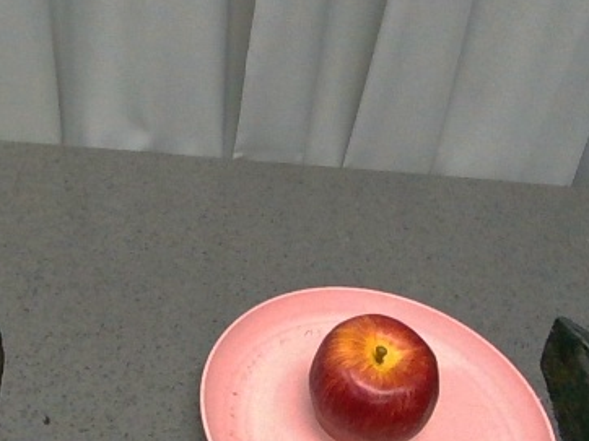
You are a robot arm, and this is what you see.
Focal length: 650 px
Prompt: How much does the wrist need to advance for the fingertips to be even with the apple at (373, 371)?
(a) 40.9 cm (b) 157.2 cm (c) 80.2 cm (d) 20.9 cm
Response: d

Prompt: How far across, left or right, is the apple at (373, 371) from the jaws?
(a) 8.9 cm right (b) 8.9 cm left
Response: a

